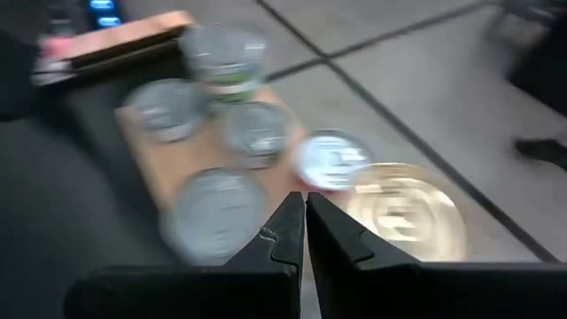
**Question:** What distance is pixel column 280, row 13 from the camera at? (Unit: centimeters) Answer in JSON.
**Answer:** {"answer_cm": 227}

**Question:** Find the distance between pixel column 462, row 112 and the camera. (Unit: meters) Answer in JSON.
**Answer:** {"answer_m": 1.70}

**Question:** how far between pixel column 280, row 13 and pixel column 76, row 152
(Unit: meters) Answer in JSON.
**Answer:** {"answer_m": 2.11}

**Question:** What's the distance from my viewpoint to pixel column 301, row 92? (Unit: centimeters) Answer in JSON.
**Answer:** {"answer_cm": 171}

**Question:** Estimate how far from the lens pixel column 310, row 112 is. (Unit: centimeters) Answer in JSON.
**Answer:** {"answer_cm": 162}

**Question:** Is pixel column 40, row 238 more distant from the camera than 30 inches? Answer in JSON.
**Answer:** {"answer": false}

